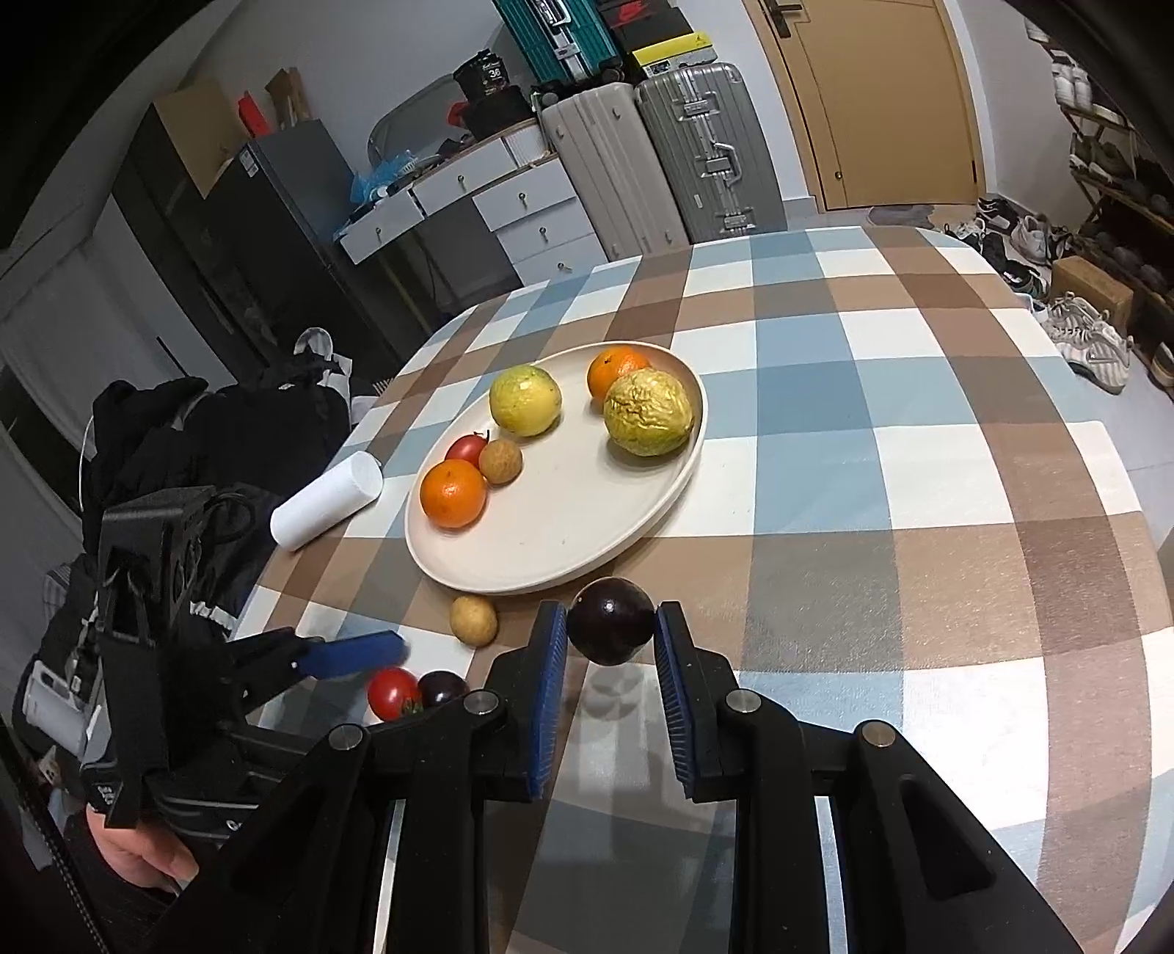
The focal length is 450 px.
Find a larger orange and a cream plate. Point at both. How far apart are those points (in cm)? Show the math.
Larger orange: pixel (454, 494), depth ≈ 25.6 cm
Cream plate: pixel (580, 501), depth ≈ 25.2 cm
Gap across the image ≈ 7.6 cm
Depth gap = 25.6 − 25.2 = 0.4 cm
Straight-line distance = √(gap across the image² + depth gap²) = √(7.6² + 0.4²) = 7.6 cm
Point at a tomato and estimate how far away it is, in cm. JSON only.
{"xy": [393, 693], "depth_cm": 18.4}
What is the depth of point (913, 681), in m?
0.131
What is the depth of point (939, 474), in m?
0.176
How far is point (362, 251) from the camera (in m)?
1.411
